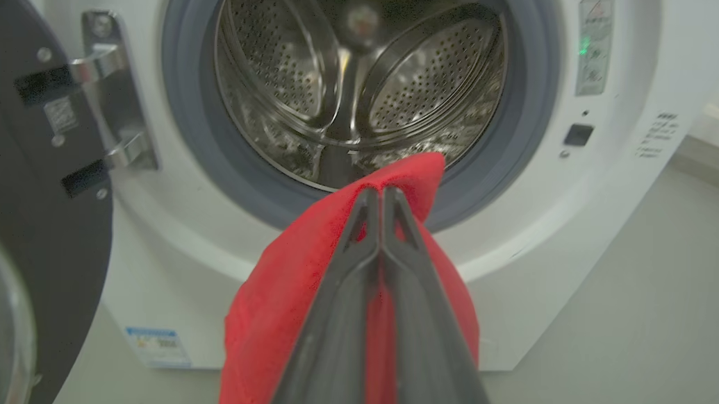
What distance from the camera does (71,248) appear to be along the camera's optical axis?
0.923 ft

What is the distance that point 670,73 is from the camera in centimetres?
25.0

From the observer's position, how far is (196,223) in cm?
39.3

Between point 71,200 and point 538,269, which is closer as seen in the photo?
point 71,200

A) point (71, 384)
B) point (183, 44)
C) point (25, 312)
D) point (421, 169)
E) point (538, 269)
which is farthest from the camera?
point (71, 384)

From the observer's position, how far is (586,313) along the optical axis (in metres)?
0.717

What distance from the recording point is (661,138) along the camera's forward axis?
290 mm

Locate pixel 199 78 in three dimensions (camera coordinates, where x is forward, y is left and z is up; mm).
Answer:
(291, 134, 103)

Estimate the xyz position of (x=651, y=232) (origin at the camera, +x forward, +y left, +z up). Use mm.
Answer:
(925, -851, -92)

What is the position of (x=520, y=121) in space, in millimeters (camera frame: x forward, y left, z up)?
(305, -150, 75)

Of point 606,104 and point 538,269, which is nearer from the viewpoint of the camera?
point 606,104

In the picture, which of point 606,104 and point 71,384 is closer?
point 606,104

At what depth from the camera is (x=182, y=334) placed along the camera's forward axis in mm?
505

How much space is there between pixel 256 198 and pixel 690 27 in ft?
1.345

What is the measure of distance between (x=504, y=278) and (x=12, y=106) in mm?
468

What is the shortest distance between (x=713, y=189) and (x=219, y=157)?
1.630m

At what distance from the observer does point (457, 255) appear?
0.421m

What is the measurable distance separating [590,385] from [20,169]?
32.20 inches

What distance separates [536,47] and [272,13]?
0.496m

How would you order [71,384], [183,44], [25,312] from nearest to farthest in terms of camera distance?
[25,312], [183,44], [71,384]

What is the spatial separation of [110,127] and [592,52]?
0.418 metres

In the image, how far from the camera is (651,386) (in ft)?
1.973

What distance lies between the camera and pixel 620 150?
301 millimetres
